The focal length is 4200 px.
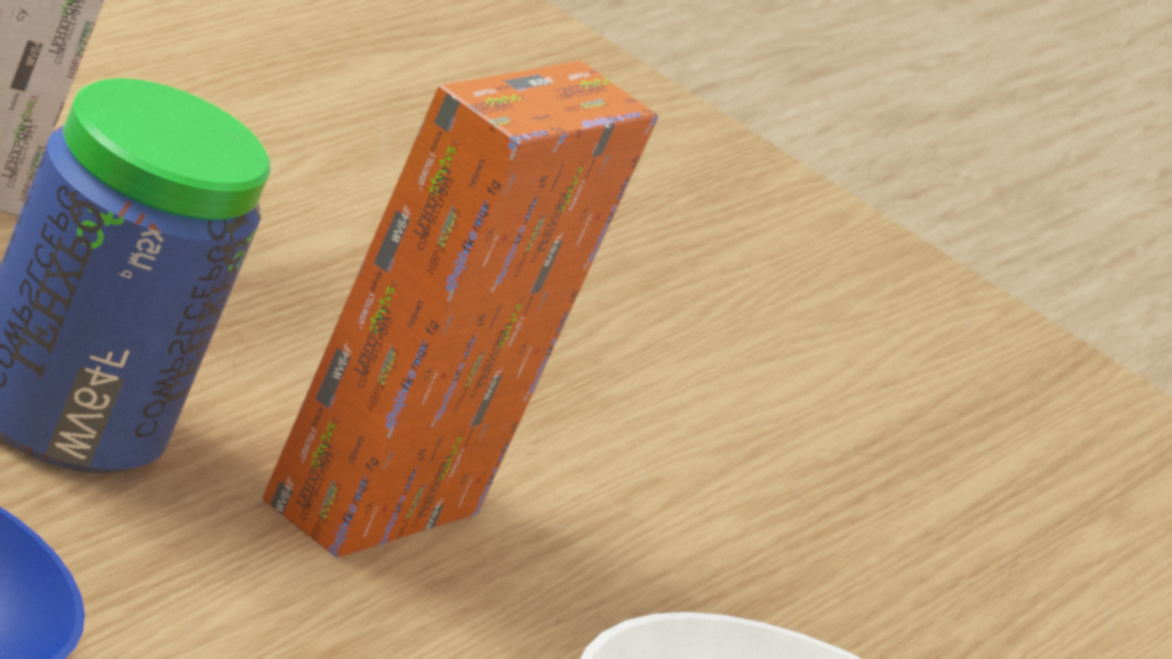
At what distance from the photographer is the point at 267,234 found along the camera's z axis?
5.492 ft

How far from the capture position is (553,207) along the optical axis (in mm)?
1447

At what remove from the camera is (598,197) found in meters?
1.469

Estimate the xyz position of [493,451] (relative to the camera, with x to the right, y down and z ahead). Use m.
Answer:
(-0.033, 0.044, 1.521)

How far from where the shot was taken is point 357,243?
1699 millimetres

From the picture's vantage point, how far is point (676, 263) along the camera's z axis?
1808mm

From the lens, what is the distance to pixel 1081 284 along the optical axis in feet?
14.947

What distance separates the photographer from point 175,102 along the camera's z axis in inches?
57.06

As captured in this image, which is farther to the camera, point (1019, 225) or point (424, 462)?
point (1019, 225)

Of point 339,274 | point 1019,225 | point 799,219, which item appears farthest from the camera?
point 1019,225

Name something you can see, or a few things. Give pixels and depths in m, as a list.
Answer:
- box (458,304): 1.433 m

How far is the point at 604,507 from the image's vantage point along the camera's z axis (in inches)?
62.45

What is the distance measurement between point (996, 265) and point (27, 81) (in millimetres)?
3004

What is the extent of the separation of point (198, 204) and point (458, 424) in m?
0.138

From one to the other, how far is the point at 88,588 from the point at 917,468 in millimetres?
451

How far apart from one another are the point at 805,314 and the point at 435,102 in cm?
42.8

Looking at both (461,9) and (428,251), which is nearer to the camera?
(428,251)

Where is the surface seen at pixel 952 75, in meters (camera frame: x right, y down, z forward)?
(0.433, -0.300, 4.964)
